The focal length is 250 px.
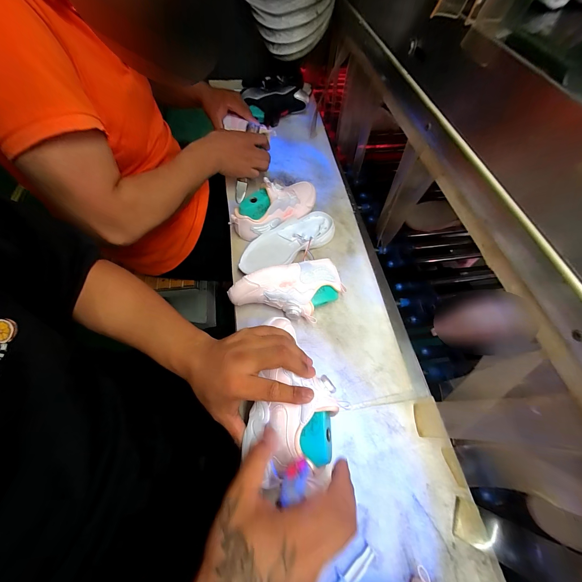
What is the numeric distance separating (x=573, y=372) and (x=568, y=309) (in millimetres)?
53

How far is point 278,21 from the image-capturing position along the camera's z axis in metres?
0.60

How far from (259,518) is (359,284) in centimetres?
37.3

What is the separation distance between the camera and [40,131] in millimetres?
312

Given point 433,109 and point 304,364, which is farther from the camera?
point 433,109

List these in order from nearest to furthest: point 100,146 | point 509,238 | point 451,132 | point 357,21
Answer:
point 509,238, point 451,132, point 100,146, point 357,21

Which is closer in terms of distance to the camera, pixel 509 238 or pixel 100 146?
pixel 509 238

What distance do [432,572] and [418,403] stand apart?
0.18 metres

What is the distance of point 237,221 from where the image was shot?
480 mm

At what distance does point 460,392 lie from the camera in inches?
13.08

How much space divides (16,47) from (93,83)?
0.09m

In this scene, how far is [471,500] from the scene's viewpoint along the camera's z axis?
329 mm

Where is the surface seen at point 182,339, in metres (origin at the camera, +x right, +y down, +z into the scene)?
(-0.137, 0.061, 0.320)

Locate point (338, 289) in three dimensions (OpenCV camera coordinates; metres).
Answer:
(0.080, -0.002, 0.431)

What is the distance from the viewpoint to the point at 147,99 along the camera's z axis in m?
0.52

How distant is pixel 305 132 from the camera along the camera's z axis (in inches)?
29.76

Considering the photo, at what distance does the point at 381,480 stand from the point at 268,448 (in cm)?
18.7

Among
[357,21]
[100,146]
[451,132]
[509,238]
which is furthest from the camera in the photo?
[357,21]

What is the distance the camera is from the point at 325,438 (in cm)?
28.2

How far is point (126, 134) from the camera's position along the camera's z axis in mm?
431

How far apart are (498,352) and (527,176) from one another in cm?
33.4

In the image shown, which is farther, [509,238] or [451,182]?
[451,182]

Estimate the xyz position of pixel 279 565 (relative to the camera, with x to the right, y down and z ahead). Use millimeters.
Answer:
(-9, 211, 195)
